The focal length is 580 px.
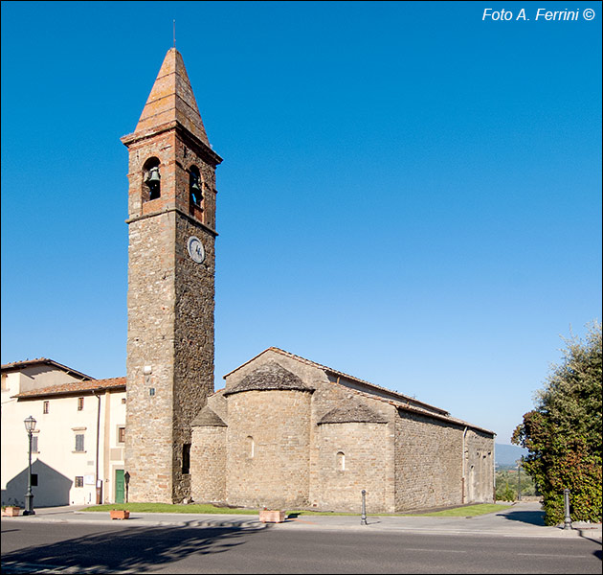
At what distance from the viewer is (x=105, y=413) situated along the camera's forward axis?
1297 inches

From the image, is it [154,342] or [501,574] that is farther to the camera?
[154,342]

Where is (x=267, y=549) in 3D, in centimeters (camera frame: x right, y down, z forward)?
(-82, 629, 1398)

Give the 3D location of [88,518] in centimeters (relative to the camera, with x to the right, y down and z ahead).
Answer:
(-852, 925, 2328)

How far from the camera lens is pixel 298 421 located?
89.3ft

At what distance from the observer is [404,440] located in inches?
1050

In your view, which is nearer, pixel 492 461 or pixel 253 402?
pixel 253 402

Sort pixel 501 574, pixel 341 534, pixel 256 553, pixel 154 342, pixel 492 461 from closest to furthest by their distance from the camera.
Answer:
pixel 501 574, pixel 256 553, pixel 341 534, pixel 154 342, pixel 492 461

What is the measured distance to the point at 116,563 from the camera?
12594 millimetres

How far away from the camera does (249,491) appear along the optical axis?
2675 cm

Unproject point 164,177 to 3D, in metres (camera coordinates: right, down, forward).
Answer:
(-7.22, -5.76, 30.56)

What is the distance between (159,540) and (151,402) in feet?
43.4

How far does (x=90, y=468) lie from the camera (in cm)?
3266

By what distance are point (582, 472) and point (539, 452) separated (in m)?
2.23

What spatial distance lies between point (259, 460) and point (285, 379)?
392 centimetres

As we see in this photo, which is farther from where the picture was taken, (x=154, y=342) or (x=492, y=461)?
(x=492, y=461)

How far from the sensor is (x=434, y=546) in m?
14.1

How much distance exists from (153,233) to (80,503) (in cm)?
1565

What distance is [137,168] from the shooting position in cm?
3167

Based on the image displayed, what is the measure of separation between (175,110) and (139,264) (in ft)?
28.1

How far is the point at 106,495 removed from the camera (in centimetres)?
3191

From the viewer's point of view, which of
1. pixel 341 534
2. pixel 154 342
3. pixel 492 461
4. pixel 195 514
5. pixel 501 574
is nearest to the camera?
pixel 501 574

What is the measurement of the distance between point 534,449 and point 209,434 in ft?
50.5
